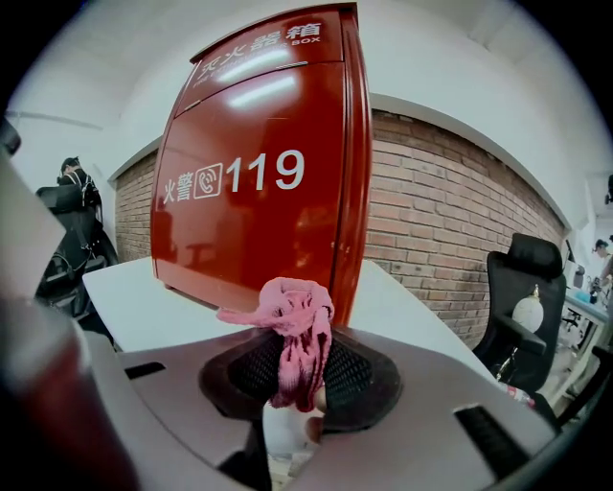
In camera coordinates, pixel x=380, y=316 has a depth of 20.7 centimeters.
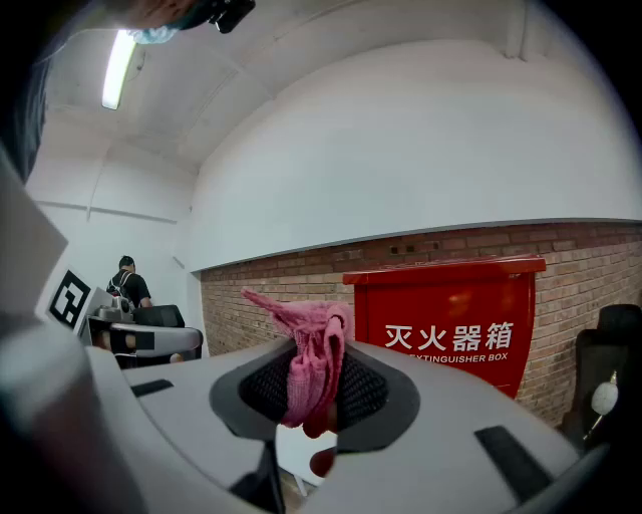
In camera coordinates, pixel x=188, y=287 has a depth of 168.6 centimeters.
